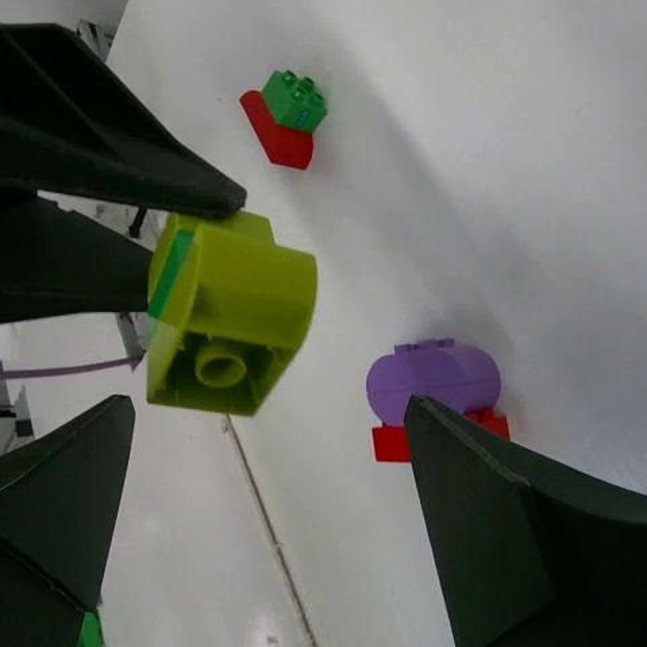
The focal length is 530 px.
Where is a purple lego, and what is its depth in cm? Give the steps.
Location: (447, 370)
Edge pixels: (368, 391), (496, 367)
Span in the image = √((496 − 368)² + (391 − 367)²) = 130 px
Real span ≈ 6.8 cm
Depth = focal length × real span / span in the image = 530 × 6.8 / 130 = 27.7 cm
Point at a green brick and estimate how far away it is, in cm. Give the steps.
Location: (293, 100)
Edge pixels: (267, 84), (322, 118)
Span in the image = √((322 − 267)² + (118 − 84)²) = 65 px
Real span ≈ 4.2 cm
Depth = focal length × real span / span in the image = 530 × 4.2 / 65 = 34.2 cm
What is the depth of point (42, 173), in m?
0.134
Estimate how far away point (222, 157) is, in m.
0.446
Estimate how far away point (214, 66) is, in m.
0.452
